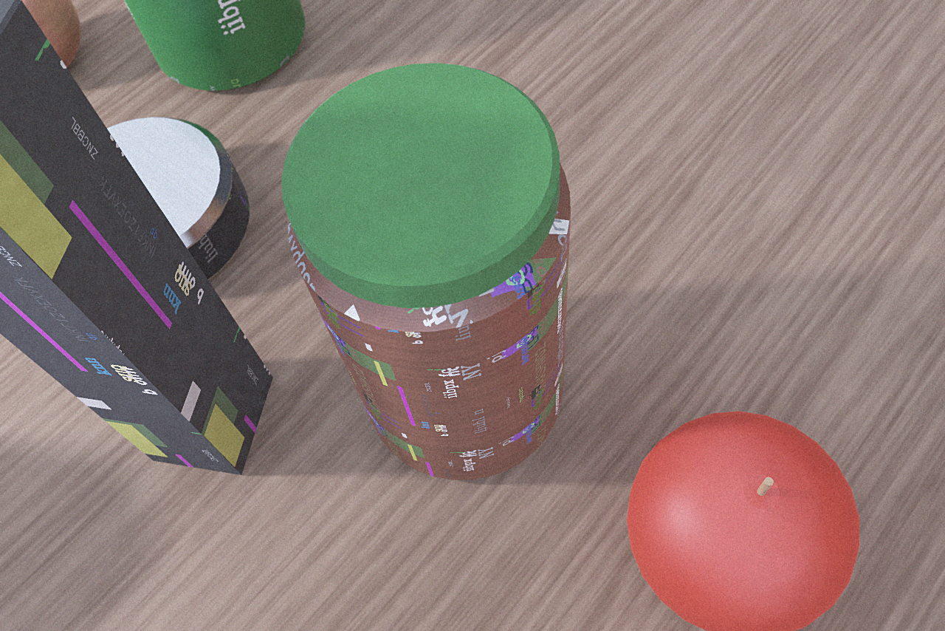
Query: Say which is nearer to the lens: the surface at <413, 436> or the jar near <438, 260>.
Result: It looks like the jar near <438, 260> is nearer.
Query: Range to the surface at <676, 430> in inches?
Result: It's roughly 11.4 inches from the lens.
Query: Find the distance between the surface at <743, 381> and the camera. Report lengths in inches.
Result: The camera is 13.7 inches from the surface at <743, 381>.
